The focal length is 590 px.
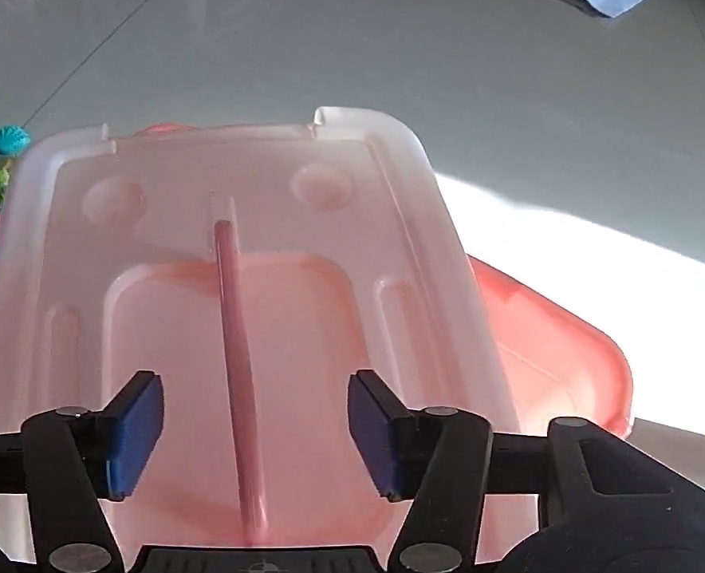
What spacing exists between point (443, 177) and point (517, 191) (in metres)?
0.071

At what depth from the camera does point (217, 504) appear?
151 millimetres

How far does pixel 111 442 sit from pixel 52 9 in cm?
73.5

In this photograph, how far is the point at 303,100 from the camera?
562 millimetres

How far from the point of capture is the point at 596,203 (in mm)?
532

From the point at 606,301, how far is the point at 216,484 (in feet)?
1.329

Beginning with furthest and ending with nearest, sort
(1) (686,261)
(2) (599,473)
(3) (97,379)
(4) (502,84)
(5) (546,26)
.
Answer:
(5) (546,26)
(4) (502,84)
(1) (686,261)
(3) (97,379)
(2) (599,473)

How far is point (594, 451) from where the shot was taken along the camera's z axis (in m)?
0.082

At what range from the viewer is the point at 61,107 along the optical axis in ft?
1.716

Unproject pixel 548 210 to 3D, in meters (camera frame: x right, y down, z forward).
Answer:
(0.180, -0.066, 0.519)

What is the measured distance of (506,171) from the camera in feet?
1.764

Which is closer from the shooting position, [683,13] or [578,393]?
[578,393]

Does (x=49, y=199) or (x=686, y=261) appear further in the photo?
(x=686, y=261)

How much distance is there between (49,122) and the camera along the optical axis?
20.07 inches

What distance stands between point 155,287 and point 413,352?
88 millimetres

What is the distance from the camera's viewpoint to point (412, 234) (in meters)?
0.212

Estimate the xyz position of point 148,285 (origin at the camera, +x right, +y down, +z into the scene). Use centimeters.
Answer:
(-6.9, 0.0, 19.4)

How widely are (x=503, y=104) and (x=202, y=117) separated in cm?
31.3

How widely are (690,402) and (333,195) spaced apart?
372mm

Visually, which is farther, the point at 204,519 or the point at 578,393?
the point at 578,393

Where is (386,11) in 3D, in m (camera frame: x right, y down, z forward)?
(0.051, -0.335, 0.679)

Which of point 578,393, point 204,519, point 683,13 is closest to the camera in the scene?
point 204,519

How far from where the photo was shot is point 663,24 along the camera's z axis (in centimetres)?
78.4
